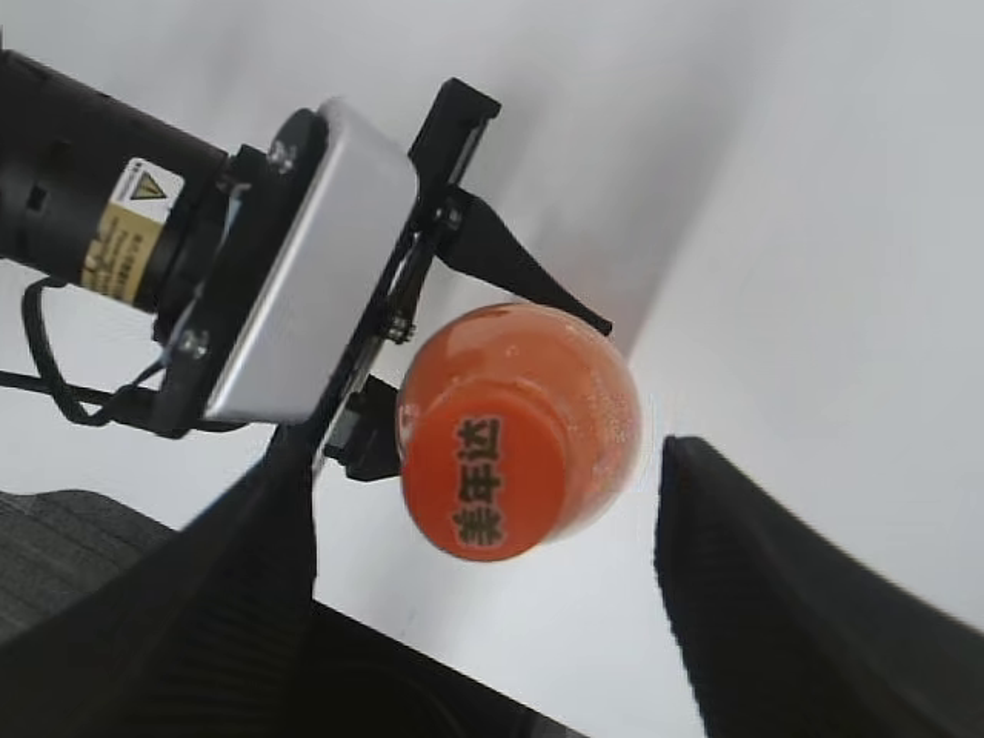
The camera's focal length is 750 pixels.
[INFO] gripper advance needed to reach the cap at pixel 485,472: 6 mm.
